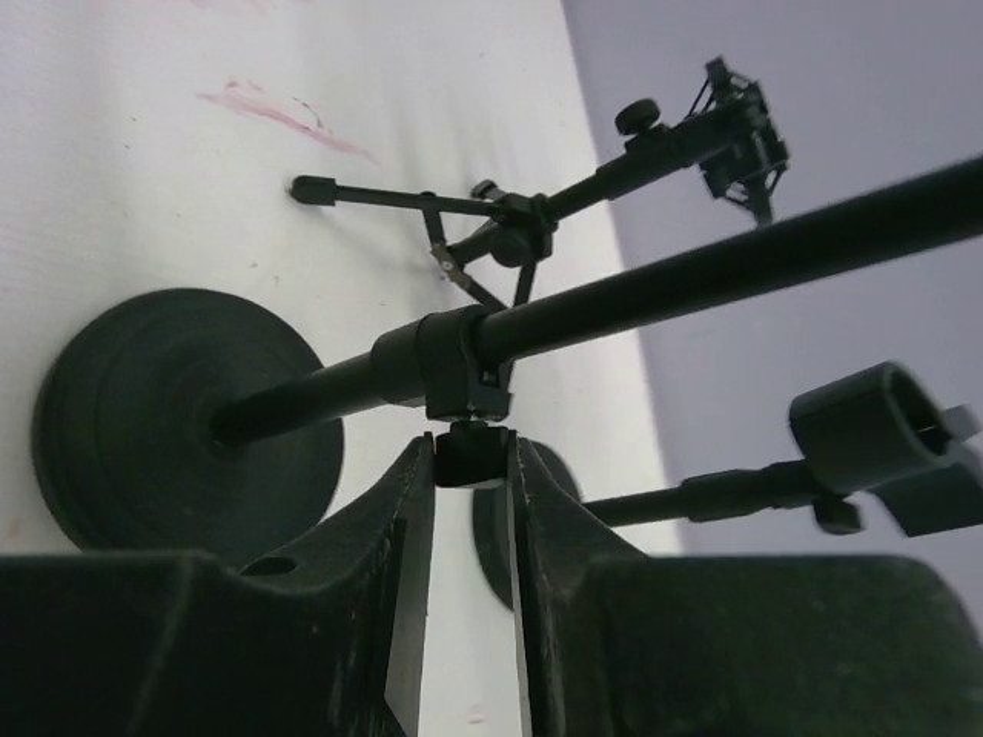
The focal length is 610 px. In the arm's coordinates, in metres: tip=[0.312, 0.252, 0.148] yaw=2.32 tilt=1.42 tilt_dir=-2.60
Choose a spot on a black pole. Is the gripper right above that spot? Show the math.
Black pole: at (933, 211)
Spot straight below the gripper: (471, 451)
Gap right in the picture ≈ -0.016 m, after correcting for the viewing angle (in raw pixels, the point is right of the landing spot)
Gap up in the picture ≈ 0.012 m
Picture right, in the arm's axes = (cos(yaw), sin(yaw)) = (cos(2.32), sin(2.32)) = (-0.681, 0.732)
Picture up, in the arm's axes = (-sin(yaw), cos(yaw)) = (-0.732, -0.681)
Move = gap right × picture right + gap up × picture up = -0.016 × (-0.681, 0.732) + 0.012 × (-0.732, -0.681) = (0.002, -0.020) m
New position = tip + move = (0.312, 0.252) + (0.002, -0.020) = (0.314, 0.232) m
Length of the move = √(0.002² + (-0.020)²) = 0.02010 m
Lined up (within 0.02 m)? 0.02010 ≥ 0.02, so no
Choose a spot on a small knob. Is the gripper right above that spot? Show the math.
Small knob: at (642, 114)
Spot straight below the gripper: (471, 451)
Gap right in the picture ≈ 0.099 m
Gap up in the picture ≈ 0.190 m
Picture right, in the arm's axes = (cos(yaw), sin(yaw)) = (cos(2.32), sin(2.32)) = (-0.681, 0.732)
Picture up, in the arm's axes = (-sin(yaw), cos(yaw)) = (-0.732, -0.681)
Move = gap right × picture right + gap up × picture up = 0.099 × (-0.681, 0.732) + 0.190 × (-0.732, -0.681) = (-0.206, -0.057) m
New position = tip + move = (0.312, 0.252) + (-0.206, -0.057) = (0.106, 0.195) m
Length of the move = √((-0.206)² + (-0.057)²) = 0.214 m
Lined up (within 0.02 m)? 0.214 ≥ 0.02, so no
